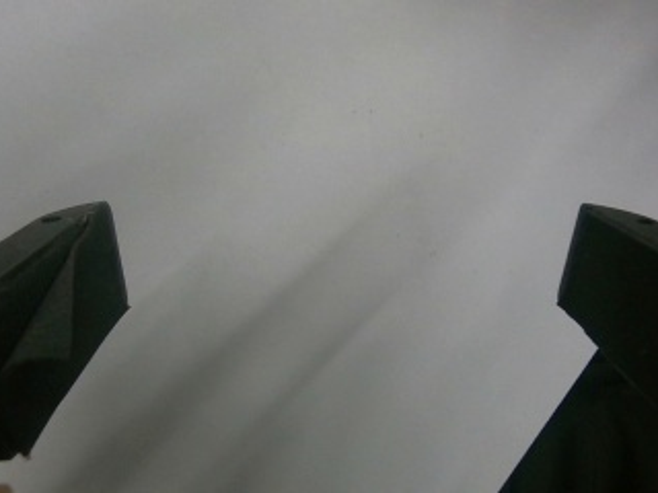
Which would the camera see as farther away: pixel (169, 294) or pixel (636, 284)?

pixel (169, 294)

Relative to the camera, is pixel (190, 296) nearer than pixel (547, 218)? Answer yes or no.

yes

Depth reading at pixel (99, 378)? Roughly is fine.

around 113 millimetres

is the camera less than 90 millimetres away from pixel (342, 356)
Answer yes or no.

no

